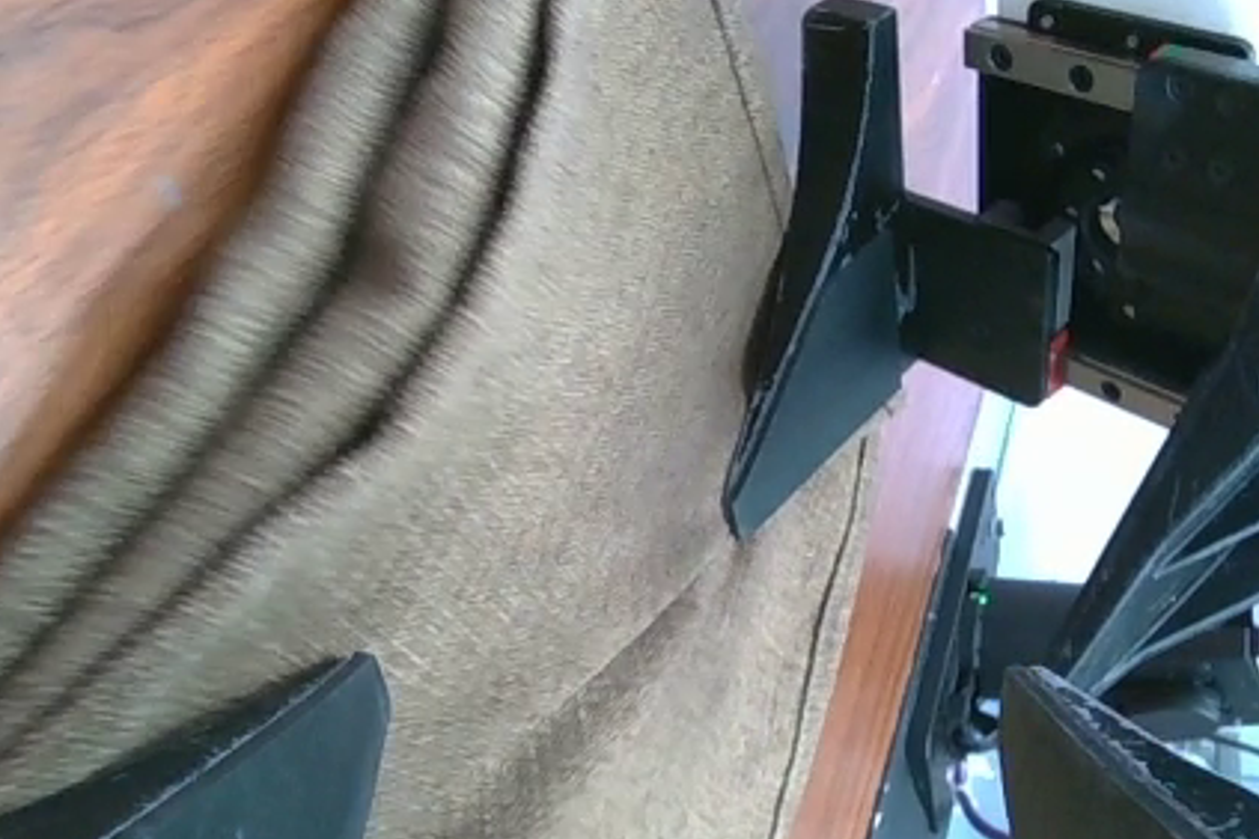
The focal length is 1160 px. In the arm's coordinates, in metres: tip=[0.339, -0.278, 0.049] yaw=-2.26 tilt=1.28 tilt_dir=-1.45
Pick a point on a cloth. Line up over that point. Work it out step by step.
Cloth: pixel (427, 438)
Going straight down, the gripper lands at: (410, 656)
Offset right in the image ~ 0.004 m
Offset up in the image ~ 0.030 m
Image right, in the arm's axes = (cos(yaw), sin(yaw)) = (cos(-2.26), sin(-2.26)) = (-0.636, -0.772)
Image up, in the arm's axes = (-sin(yaw), cos(yaw)) = (0.772, -0.636)
Move = offset right * image right + offset up * image up = 0.004 * (-0.636, -0.772) + 0.030 * (0.772, -0.636) = (0.021, -0.022) m
New position = tip + move = (0.339, -0.278) + (0.021, -0.022) = (0.360, -0.300) m
Length of the move = sqrt(0.021**2 + (-0.022)**2) = 0.030 m
Lined up before moving (within 0.02 m)? 0.030 >= 0.02, so no
